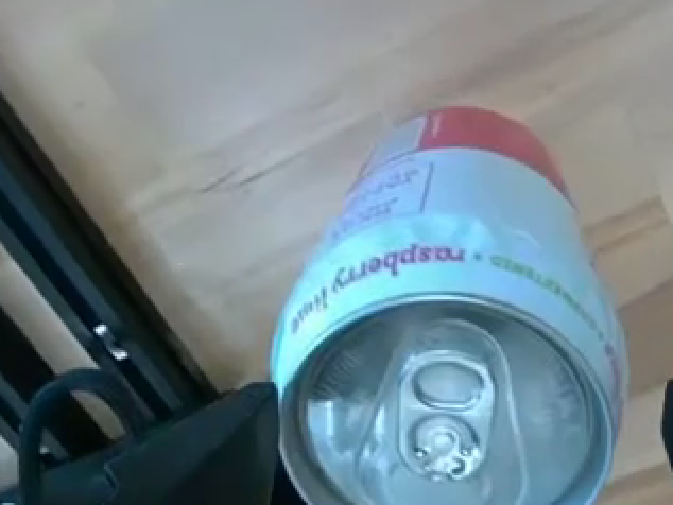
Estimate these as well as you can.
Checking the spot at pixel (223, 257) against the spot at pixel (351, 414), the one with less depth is the spot at pixel (351, 414).
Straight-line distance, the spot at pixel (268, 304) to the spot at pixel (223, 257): 22 mm.
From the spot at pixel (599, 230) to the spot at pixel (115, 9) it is 163 mm.
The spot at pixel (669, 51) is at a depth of 190 mm.
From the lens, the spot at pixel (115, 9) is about 218 mm away.
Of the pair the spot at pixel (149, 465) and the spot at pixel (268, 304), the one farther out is the spot at pixel (268, 304).
